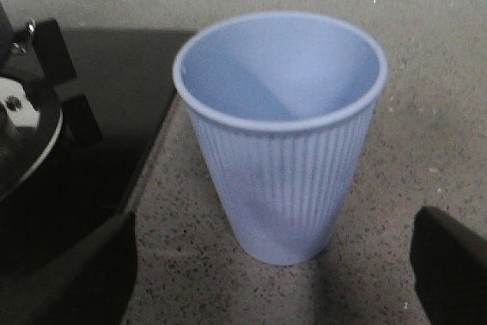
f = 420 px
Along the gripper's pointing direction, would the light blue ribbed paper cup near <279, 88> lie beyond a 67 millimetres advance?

yep

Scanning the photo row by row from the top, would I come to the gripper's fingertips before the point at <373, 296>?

yep

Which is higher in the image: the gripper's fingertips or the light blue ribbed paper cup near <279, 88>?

the light blue ribbed paper cup near <279, 88>

